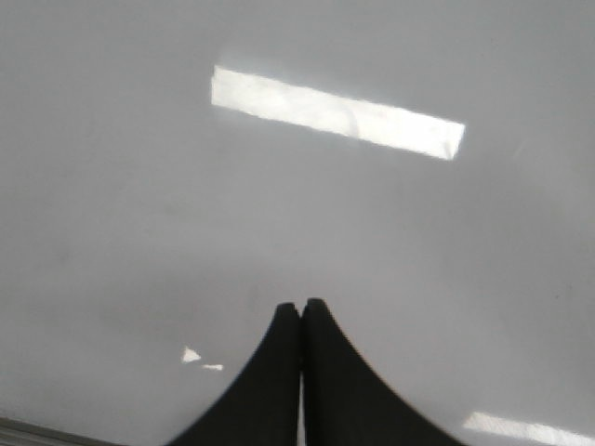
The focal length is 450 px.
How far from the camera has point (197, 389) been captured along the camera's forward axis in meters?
0.18

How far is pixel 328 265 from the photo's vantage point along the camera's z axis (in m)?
0.19

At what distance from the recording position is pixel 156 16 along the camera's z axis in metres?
0.21

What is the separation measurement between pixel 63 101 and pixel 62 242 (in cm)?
6.3

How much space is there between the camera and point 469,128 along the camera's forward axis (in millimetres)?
213

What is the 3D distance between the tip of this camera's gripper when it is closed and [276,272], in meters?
0.07

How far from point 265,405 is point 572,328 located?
17.6 centimetres

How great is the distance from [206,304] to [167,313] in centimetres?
1.6

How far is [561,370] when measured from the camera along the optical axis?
19.2cm

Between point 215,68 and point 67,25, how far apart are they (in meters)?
0.07

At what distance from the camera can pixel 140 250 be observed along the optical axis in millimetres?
188

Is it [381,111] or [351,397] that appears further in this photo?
[381,111]

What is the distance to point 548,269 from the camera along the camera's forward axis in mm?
201

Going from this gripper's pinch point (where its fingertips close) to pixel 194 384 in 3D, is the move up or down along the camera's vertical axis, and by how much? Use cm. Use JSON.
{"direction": "down", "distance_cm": 3.5}

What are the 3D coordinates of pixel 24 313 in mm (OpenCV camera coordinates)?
(-109, 39, 180)

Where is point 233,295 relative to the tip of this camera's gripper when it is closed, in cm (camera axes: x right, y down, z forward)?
(-2.8, 0.2, 7.0)

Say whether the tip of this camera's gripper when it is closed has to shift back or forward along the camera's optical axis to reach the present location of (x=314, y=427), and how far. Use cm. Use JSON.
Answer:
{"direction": "back", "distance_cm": 3.2}

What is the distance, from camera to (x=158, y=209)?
0.631ft

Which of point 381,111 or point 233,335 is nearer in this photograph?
point 233,335

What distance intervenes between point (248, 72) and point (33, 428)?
16.9 cm

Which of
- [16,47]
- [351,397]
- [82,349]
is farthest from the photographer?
[16,47]

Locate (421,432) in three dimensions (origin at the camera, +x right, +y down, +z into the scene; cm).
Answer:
(1.7, 3.0, 6.3)

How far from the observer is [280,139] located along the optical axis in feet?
0.67

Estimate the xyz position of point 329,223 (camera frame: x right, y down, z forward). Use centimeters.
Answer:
(1.2, 0.4, 19.7)

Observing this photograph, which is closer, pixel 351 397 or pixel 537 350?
pixel 351 397

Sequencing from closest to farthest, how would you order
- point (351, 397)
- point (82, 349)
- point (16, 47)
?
point (351, 397) < point (82, 349) < point (16, 47)

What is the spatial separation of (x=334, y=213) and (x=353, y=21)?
0.10 m
